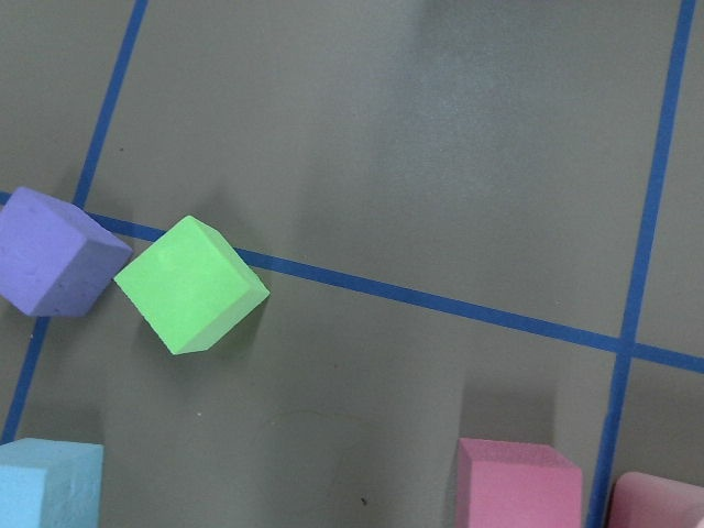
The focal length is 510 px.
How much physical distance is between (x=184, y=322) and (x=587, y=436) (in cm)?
27.0

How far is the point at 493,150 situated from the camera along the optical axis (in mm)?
361

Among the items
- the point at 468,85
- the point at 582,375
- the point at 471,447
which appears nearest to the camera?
the point at 471,447

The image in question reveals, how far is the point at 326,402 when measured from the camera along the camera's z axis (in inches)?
13.78

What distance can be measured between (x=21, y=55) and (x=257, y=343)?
0.968 feet

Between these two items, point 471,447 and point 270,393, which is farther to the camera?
point 270,393

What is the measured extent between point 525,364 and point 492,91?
0.194 meters

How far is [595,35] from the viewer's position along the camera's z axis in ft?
1.195

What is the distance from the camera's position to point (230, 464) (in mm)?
350

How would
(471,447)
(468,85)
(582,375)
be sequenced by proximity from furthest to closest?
(468,85)
(582,375)
(471,447)

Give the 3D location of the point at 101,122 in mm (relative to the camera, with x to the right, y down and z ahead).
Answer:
(-190, -106, 385)

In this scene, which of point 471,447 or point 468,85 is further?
point 468,85

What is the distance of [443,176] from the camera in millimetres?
361

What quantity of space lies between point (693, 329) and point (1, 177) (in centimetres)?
50.9

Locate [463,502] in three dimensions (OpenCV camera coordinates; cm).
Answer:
(6.6, 14.2, 29.9)

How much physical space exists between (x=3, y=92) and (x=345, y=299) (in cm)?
31.3

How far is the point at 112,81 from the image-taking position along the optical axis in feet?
1.274

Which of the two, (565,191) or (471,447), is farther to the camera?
(565,191)

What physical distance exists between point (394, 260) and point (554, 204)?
0.118 meters

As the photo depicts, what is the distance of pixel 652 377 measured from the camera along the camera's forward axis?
1.102 ft

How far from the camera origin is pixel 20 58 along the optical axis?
1.298ft

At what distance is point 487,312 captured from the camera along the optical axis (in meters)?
0.347

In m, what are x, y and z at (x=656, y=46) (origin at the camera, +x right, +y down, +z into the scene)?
(0.217, -0.154, 0.360)
